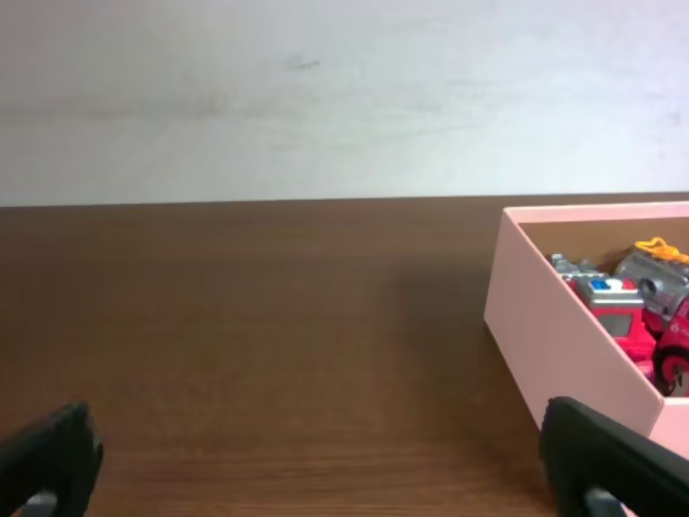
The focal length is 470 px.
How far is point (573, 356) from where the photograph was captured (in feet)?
0.853

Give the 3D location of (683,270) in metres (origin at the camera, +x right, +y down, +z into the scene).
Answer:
(0.231, 0.008, 0.325)

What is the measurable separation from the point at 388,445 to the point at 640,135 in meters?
0.533

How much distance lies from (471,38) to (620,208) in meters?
0.288

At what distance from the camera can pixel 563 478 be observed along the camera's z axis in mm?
89

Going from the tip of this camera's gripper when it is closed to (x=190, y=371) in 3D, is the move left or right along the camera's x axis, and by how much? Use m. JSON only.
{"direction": "left", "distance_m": 0.114}

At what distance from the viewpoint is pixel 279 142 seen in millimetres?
596

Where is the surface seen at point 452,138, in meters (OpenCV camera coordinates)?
(0.136, -0.152, 0.596)

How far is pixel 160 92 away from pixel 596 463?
604 mm

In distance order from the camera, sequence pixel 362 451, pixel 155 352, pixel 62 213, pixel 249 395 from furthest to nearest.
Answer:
pixel 62 213
pixel 155 352
pixel 249 395
pixel 362 451

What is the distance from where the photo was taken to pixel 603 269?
1.240ft

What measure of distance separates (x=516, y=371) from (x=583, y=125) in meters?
0.391

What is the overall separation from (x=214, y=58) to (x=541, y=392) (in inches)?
19.42

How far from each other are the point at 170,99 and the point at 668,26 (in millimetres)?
584

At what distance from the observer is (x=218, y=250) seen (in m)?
0.515

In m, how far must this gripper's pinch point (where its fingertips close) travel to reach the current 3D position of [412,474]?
0.210

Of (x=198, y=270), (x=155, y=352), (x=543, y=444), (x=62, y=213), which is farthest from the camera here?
(x=62, y=213)

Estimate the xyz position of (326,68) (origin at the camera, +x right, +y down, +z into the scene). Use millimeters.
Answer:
(-22, -226, 553)

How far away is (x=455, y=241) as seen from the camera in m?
0.523

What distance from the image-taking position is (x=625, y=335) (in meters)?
0.311

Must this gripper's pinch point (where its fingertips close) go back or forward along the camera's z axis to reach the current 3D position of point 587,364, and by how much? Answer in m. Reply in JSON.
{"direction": "forward", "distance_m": 0.150}

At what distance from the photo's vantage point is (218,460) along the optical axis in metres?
0.285

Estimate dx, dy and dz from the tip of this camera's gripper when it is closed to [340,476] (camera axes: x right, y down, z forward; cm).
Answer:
(0.3, 9.5, 18.1)

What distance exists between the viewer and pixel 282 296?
43.8cm

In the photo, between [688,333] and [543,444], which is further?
[688,333]

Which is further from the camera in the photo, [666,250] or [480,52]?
[480,52]

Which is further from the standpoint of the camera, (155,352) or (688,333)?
(155,352)
